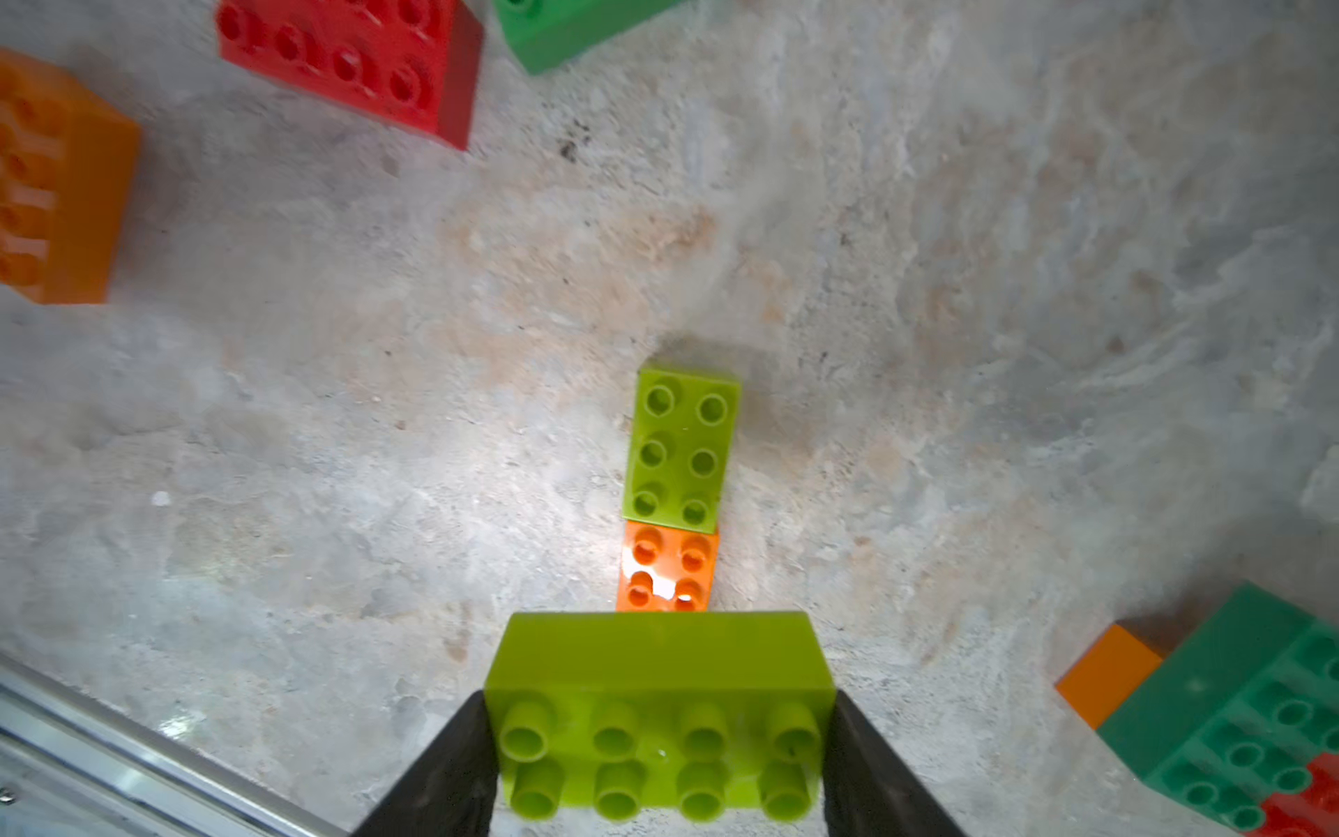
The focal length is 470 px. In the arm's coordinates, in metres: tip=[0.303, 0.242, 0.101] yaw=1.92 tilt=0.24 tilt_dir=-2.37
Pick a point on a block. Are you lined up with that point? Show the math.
Block: at (644, 710)
Going straight down, the gripper lands at: (654, 708)
Offset right in the picture ≈ -0.001 m
Offset up in the picture ≈ 0.007 m
Picture right, in the arm's axes = (cos(yaw), sin(yaw)) = (cos(1.92), sin(1.92)) = (-0.342, 0.940)
Picture up, in the arm's axes = (-sin(yaw), cos(yaw)) = (-0.940, -0.342)
Move = offset right · picture right + offset up · picture up = -0.001 · (-0.342, 0.940) + 0.007 · (-0.940, -0.342) = (-0.006, -0.003) m
Target = tip + move = (0.303, 0.242) + (-0.006, -0.003) = (0.297, 0.239) m
Distance to move = √((-0.006)² + (-0.003)²) = 0.007 m
Lined up (within 0.02 m)? 0.007 < 0.02, so yes
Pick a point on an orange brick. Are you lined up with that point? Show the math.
Orange brick: at (667, 568)
Going straight down, the gripper lands at: (654, 708)
Offset right in the picture ≈ -0.002 m
Offset up in the picture ≈ -0.009 m (as if seen from straight overhead; perspective puts the point's pixel above the landing spot)
Picture right, in the arm's axes = (cos(yaw), sin(yaw)) = (cos(1.92), sin(1.92)) = (-0.342, 0.940)
Picture up, in the arm's axes = (-sin(yaw), cos(yaw)) = (-0.940, -0.342)
Move = offset right · picture right + offset up · picture up = -0.002 · (-0.342, 0.940) + (-0.009) · (-0.940, -0.342) = (0.009, 0.001) m
Target = tip + move = (0.303, 0.242) + (0.009, 0.001) = (0.312, 0.243) m
Distance to move = √(0.009² + 0.001²) = 0.009 m
Lined up (within 0.02 m)? 0.009 < 0.02, so yes
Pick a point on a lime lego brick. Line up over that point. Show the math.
Lime lego brick: at (685, 408)
Going straight down, the gripper lands at: (654, 708)
Offset right in the picture ≈ 0.002 m
Offset up in the picture ≈ 0.045 m
Picture right, in the arm's axes = (cos(yaw), sin(yaw)) = (cos(1.92), sin(1.92)) = (-0.342, 0.940)
Picture up, in the arm's axes = (-sin(yaw), cos(yaw)) = (-0.940, -0.342)
Move = offset right · picture right + offset up · picture up = 0.002 · (-0.342, 0.940) + 0.045 · (-0.940, -0.342) = (-0.043, -0.014) m
Target = tip + move = (0.303, 0.242) + (-0.043, -0.014) = (0.260, 0.228) m
Distance to move = √((-0.043)² + (-0.014)²) = 0.045 m
Lined up to begin with (within 0.02 m)? 0.045 ≥ 0.02, so no
